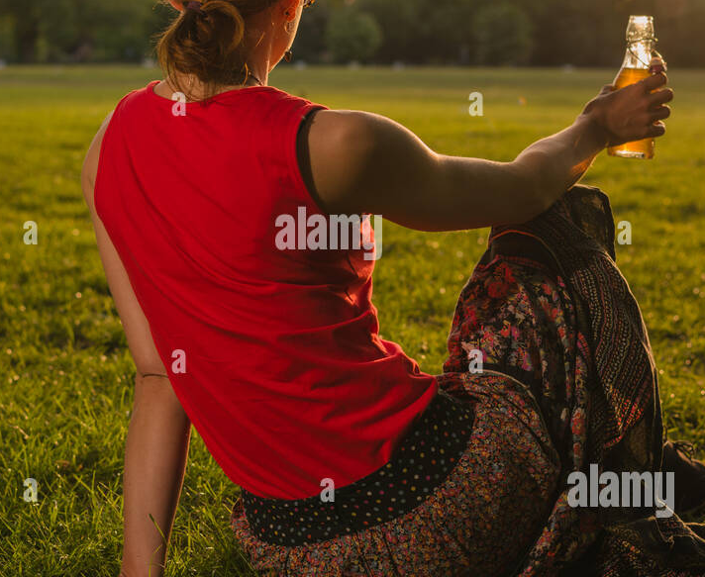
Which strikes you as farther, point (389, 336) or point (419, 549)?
point (389, 336)

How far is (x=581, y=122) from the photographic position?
2.79m

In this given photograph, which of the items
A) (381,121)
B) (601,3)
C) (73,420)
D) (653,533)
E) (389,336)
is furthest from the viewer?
(601,3)

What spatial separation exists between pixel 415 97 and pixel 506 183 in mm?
27146

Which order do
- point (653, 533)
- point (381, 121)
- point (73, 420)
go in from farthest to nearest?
point (73, 420), point (653, 533), point (381, 121)

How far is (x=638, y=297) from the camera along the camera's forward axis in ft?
20.8

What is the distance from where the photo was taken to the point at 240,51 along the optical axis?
91.2 inches

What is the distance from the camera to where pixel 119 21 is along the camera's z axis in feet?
257

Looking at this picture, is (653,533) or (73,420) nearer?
(653,533)

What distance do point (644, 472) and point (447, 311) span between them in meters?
3.25

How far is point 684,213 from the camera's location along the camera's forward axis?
31.7 ft

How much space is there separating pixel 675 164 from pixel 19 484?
1129 cm

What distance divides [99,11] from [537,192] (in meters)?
79.6

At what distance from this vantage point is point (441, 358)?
4.93 metres

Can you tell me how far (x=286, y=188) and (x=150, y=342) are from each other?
25.8 inches

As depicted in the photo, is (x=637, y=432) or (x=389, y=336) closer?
(x=637, y=432)

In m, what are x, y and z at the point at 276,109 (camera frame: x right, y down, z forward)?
(-0.16, -0.38, 2.26)

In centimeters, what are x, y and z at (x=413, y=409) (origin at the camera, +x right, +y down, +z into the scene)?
(14, 29, 256)

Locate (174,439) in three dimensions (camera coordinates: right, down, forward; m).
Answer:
(-0.46, 0.40, 2.80)

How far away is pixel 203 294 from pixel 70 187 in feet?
29.2

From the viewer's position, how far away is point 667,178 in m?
11.9

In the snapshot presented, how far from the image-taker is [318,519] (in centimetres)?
263

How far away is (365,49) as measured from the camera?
7666 cm
